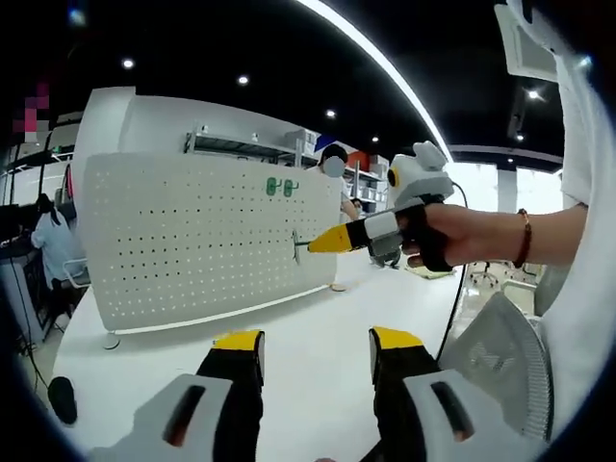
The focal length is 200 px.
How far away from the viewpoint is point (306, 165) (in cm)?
332.9

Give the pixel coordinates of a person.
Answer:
[48,241]

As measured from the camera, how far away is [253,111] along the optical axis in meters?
2.813

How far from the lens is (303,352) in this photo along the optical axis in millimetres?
343

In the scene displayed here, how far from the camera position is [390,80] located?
2167 mm

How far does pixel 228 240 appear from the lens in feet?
1.413

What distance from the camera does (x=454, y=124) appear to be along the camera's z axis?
2.863 metres

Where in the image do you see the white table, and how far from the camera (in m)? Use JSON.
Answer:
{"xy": [318, 308], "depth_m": 0.533}

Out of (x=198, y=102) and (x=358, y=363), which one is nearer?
(x=358, y=363)

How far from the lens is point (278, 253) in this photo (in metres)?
0.531

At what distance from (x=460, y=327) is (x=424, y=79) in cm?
315.6

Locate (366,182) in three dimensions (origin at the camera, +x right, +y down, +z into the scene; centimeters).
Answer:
(129.1, -129.2, 470.6)

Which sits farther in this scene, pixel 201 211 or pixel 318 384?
pixel 201 211

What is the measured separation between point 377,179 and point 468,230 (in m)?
4.763

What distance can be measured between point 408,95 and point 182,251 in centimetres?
280.2

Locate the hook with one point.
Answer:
(296, 245)

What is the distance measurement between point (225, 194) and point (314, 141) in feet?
10.180

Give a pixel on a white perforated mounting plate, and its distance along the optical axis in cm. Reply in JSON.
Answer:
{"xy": [202, 241], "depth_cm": 38.8}

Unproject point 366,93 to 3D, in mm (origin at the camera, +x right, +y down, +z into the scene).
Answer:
(860, -2292, 2625)

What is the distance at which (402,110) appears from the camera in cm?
295.4

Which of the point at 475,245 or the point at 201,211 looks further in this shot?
the point at 201,211
